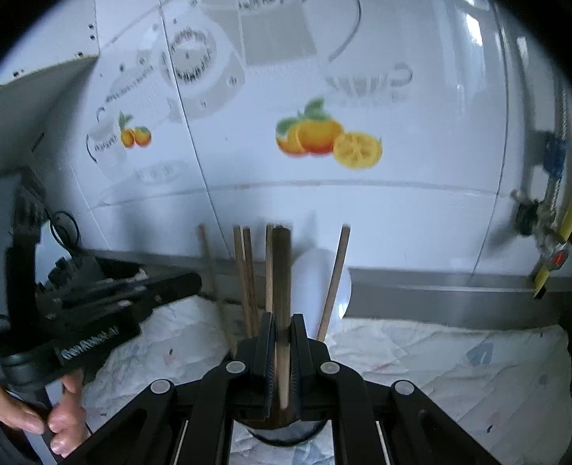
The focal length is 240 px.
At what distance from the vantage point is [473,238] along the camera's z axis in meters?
0.212

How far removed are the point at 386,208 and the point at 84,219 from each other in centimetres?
59.8

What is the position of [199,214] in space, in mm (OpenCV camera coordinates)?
(-115, -26, 308)

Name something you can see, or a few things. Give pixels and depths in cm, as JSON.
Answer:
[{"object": "cloth", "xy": [456, 369], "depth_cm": 22.5}, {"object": "wooden chopstick", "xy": [281, 274], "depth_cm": 13.8}]

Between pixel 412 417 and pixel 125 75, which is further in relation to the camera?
pixel 125 75

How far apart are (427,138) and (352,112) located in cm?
7.3

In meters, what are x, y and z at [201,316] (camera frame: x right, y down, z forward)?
(-0.144, 0.140, 0.375)

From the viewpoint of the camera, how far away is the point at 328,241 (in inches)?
10.88

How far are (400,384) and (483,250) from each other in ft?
0.827

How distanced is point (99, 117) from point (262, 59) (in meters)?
0.267

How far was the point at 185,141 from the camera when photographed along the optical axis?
0.819ft

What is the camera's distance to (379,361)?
0.897 ft

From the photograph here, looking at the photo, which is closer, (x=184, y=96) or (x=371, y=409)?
(x=371, y=409)

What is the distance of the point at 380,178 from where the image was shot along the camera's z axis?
217mm

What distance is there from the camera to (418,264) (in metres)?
0.255

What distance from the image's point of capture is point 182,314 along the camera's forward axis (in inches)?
15.20

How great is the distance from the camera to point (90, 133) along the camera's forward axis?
10.62 inches
